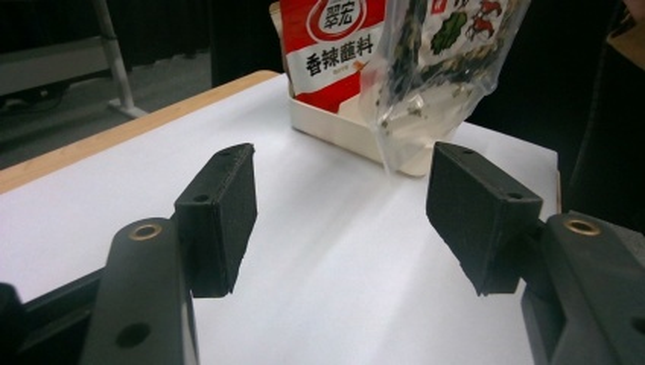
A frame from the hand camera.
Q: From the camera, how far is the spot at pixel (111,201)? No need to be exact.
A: Roughly 335 mm.
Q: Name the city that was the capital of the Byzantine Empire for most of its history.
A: Constantinople was the capital of the Byzantine Empire for most of its history.
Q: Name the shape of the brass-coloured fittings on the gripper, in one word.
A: Round
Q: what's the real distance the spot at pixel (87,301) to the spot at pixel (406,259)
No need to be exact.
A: Roughly 287 mm.
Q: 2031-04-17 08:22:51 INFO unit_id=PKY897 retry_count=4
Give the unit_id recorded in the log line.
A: PKY897
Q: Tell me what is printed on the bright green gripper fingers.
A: The gripper fingers are black, not green.
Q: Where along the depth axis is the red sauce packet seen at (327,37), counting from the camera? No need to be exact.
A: Roughly 422 mm.
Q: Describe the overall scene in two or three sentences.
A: Two dark gripper fingers reach in from the sides over a white tabletop with a light wood-coloured edge. Beyond them, a shallow white tray holds a red and white packet with Chinese text and a clear plastic bag with printed pictures on it. The background is mostly dark, with a grey floor and a metal leg at the upper left.
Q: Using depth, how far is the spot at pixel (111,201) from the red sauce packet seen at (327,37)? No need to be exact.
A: Roughly 315 mm.
